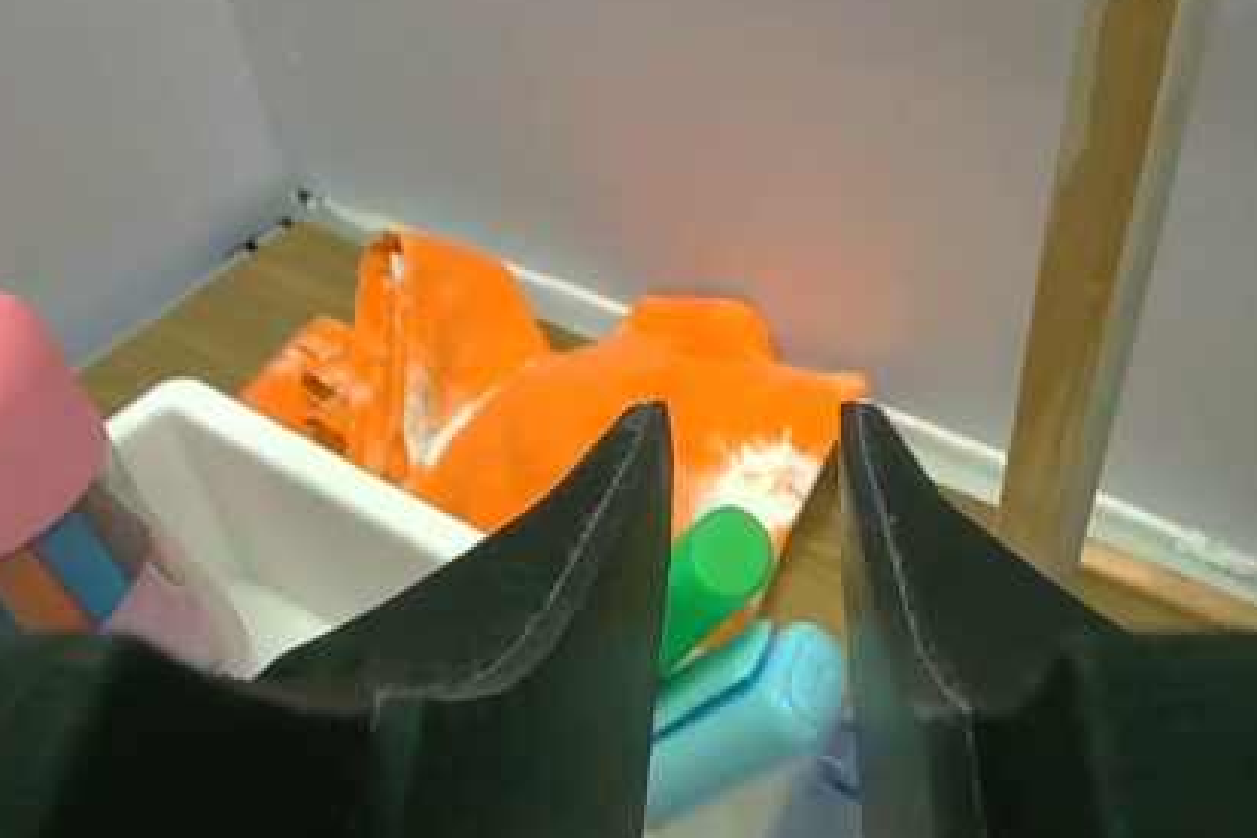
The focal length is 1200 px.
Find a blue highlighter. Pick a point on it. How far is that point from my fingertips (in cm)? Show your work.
Where the fingertips would meet: pixel (751, 434), depth ≈ 14.9 cm
Blue highlighter: pixel (754, 702), depth ≈ 18.6 cm
Forward = object depth − fingertip depth = 18.6 − 14.9 = 3.7 cm
Right of the fingertips ≈ -0.1 cm
Down from the fingertips ≈ 4.7 cm
Straight-line distance = √(forward² + right² + down²) = √(3.7² + (-0.1)² + 4.7²) = 6.0 cm
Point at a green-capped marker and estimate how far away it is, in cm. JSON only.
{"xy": [721, 560], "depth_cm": 19.6}
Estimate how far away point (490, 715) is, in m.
0.06
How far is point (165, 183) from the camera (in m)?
0.74
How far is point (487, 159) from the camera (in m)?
0.70
